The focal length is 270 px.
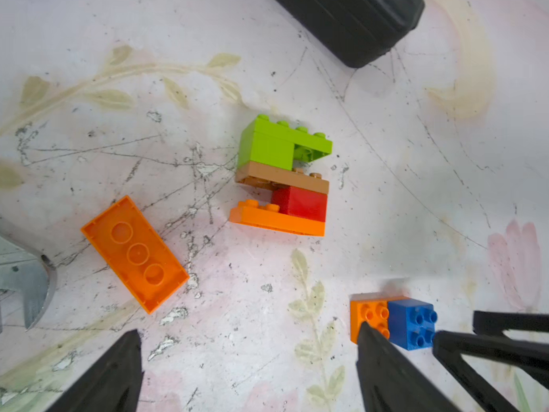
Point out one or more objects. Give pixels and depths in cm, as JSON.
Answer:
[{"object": "long lime-green brick", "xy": [288, 144], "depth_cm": 18.8}, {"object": "loose orange brick", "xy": [135, 253], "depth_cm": 16.0}, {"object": "short red brick", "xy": [302, 204], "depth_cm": 19.0}, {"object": "short green brick", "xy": [263, 156], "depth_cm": 17.9}, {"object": "long brown brick", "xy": [283, 179], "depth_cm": 18.4}, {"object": "long orange base brick", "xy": [277, 220], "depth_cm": 18.1}]

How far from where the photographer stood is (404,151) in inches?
11.11

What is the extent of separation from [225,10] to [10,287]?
226 mm

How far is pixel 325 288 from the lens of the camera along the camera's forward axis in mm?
231

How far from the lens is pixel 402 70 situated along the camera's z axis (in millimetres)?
289

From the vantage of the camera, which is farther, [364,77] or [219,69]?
[364,77]

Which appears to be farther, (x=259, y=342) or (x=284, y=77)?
(x=284, y=77)

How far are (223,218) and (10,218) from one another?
0.127 meters

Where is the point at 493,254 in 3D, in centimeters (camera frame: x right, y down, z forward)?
(24.8, 5.1, 33.2)

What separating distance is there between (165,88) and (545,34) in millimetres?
557

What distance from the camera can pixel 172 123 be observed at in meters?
0.184

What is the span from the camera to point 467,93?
1.095 feet

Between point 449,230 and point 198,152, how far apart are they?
0.272 meters

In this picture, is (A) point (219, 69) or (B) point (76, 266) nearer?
(B) point (76, 266)

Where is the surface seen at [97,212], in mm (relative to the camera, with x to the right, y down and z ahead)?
(-114, 4, 162)

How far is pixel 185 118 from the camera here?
188mm

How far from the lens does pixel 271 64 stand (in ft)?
0.727

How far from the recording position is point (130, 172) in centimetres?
17.1
